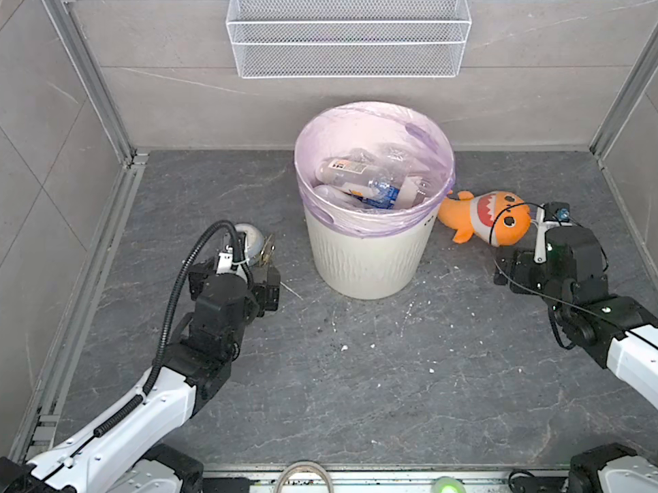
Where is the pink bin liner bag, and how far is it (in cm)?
(365, 169), 84.9 cm
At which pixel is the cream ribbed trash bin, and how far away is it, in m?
(353, 265), 0.864 m
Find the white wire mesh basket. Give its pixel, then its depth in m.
(297, 37), 0.952 m
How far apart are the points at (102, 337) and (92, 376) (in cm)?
7.4
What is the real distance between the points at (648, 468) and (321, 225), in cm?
53.9
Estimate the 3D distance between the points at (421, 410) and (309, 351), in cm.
22.1
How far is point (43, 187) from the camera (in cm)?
93.6
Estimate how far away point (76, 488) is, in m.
0.43
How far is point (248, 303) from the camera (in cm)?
66.6
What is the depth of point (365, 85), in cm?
111.8
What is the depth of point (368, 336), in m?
0.93
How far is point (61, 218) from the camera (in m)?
1.00
